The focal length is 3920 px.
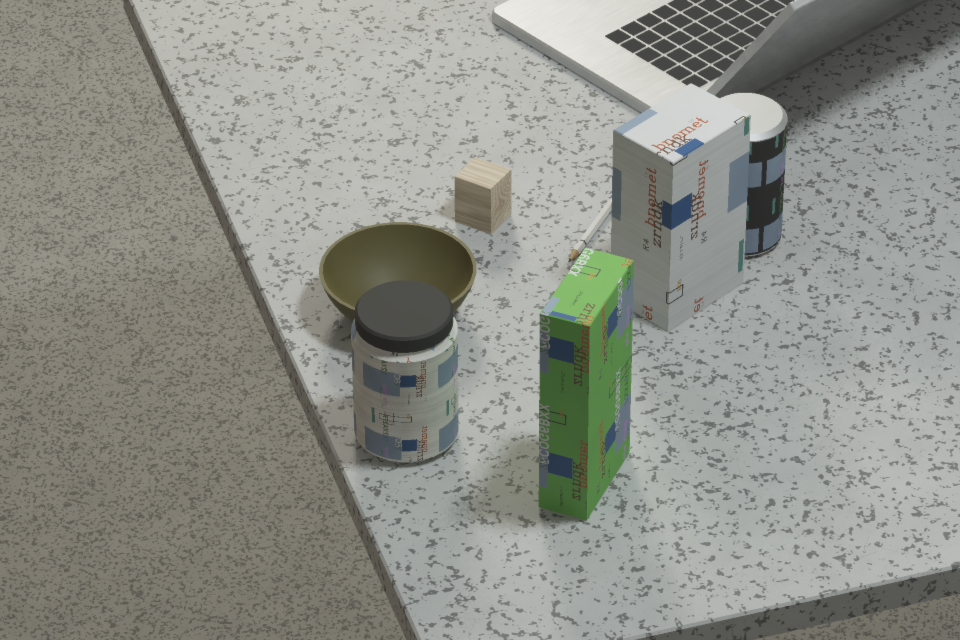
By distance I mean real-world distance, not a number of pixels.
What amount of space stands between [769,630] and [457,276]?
438mm

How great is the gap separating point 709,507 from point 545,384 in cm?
17.2

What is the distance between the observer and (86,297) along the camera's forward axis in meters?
4.279

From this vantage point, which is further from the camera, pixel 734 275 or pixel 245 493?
pixel 245 493

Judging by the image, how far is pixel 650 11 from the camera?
344.8cm

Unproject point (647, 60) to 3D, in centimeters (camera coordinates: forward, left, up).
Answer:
(338.5, -14.5, 22.4)

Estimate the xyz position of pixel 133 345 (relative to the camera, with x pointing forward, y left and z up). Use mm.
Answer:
(4211, 372, -27)

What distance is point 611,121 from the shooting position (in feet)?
10.944

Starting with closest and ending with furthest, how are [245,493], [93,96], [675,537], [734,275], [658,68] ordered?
[675,537] < [734,275] < [658,68] < [245,493] < [93,96]

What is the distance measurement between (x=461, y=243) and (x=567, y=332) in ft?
1.053

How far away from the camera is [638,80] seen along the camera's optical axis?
11.034 ft

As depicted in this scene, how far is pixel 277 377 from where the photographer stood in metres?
4.167

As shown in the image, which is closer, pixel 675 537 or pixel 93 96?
pixel 675 537

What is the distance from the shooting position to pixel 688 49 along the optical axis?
3398mm

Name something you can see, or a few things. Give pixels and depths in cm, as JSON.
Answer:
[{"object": "box", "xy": [585, 383], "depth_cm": 284.5}]

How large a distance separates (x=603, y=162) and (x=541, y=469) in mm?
451

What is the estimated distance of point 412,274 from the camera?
3.152 metres

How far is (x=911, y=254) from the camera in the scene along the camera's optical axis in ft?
10.449
